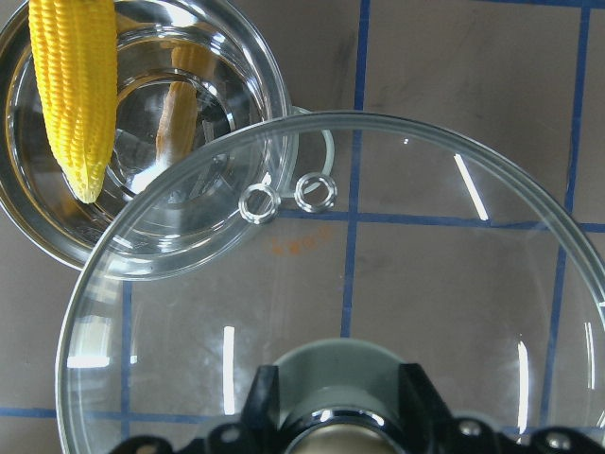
Order point column 41, row 158 and point column 67, row 392 by distance to the camera: which is closest?
point column 67, row 392
Let me know the depth of point column 311, row 382. Answer in centimeters. Leave out the unit.
15
Judging from the image, how far is point column 67, row 392 from point column 96, row 279? Answer in centimeters. Leave out the unit.
5
Next: point column 240, row 433 or point column 351, row 58, which is closer to the camera?
point column 240, row 433
point column 7, row 42 or point column 96, row 279 nearer to camera
point column 96, row 279
